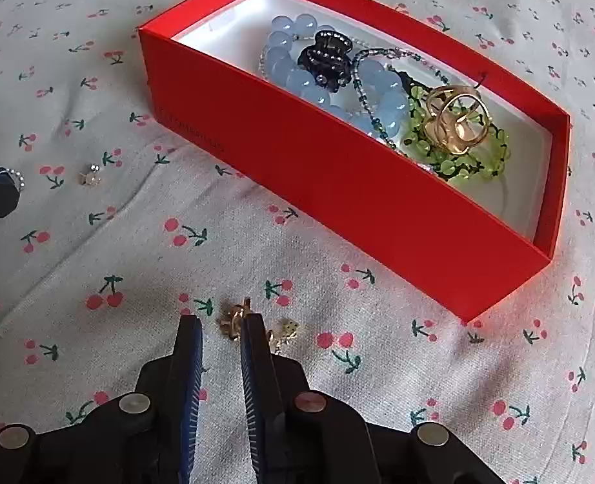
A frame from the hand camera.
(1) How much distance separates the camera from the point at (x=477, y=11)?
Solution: 270 mm
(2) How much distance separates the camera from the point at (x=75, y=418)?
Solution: 112 mm
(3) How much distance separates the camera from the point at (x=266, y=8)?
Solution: 182 mm
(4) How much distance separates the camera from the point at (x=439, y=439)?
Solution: 71 mm
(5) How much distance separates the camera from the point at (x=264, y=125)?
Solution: 142 mm
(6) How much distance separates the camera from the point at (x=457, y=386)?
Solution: 140 mm
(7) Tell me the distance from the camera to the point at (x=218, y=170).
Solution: 172 mm
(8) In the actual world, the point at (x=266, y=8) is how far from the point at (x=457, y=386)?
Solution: 197 mm
